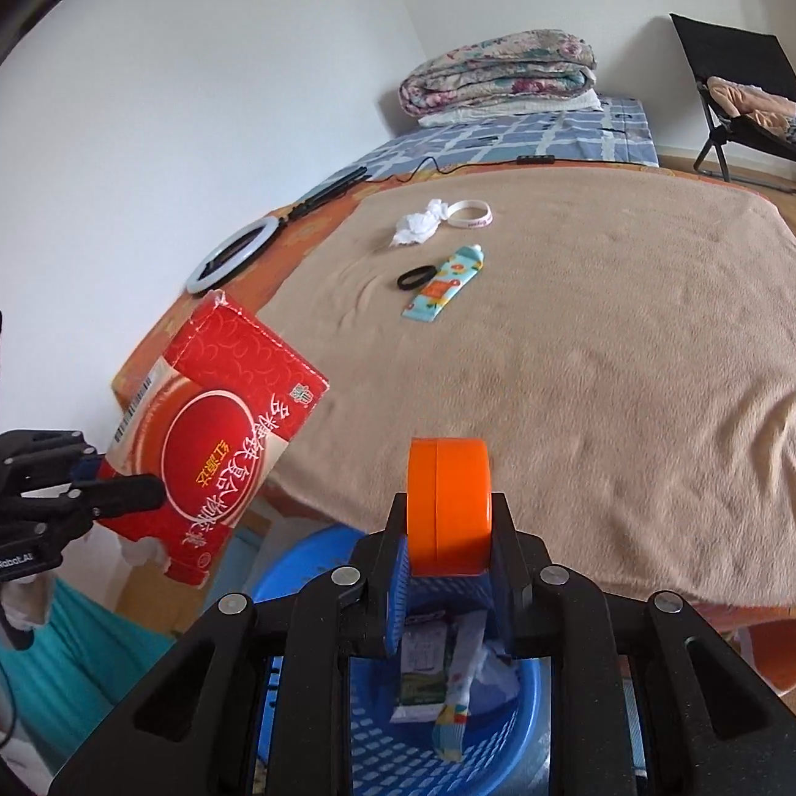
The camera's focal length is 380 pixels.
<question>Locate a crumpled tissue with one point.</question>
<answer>column 418, row 224</answer>
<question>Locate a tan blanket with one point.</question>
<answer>column 642, row 380</answer>
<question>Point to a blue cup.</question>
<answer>no blue cup visible</answer>
